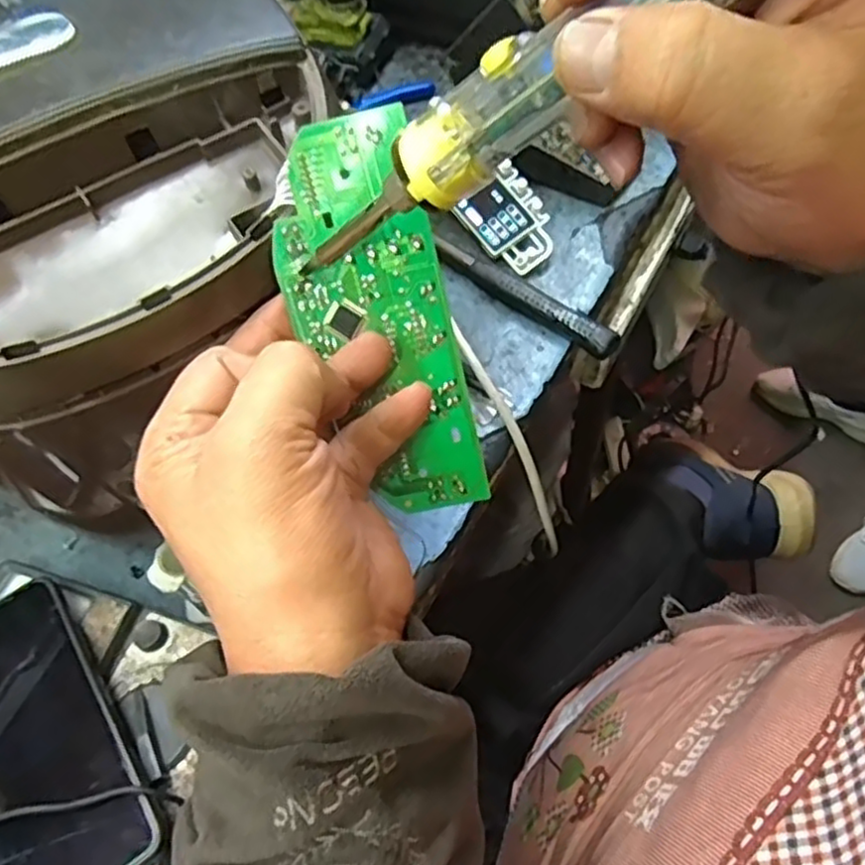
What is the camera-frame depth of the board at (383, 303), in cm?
28.4
